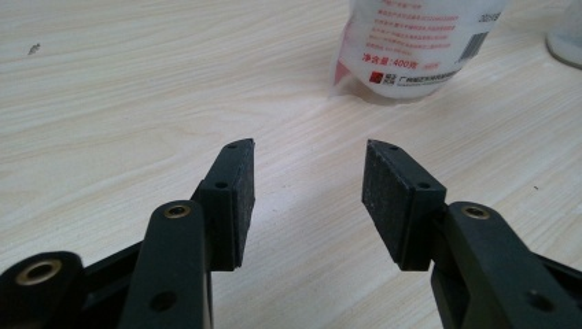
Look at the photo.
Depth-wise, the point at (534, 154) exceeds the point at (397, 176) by 127 millimeters.
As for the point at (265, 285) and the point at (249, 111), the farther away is the point at (249, 111).
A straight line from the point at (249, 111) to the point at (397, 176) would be 144 millimeters long.
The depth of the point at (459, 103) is 241 millimeters.
